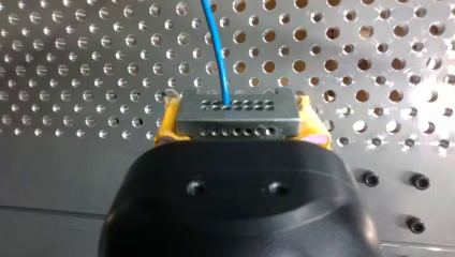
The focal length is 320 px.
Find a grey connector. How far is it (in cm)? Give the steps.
Location: (260, 117)
Endpoints: (178, 113), (297, 113)
Span in the image = 297 - 178 = 119 px
Actual span: about 4.3 cm
Depth = focal length * actual span / span in the image = 320 * 4.3 / 119 = 11.6 cm
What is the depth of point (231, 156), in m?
0.084
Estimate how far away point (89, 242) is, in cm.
27.5
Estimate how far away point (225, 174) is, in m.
0.078
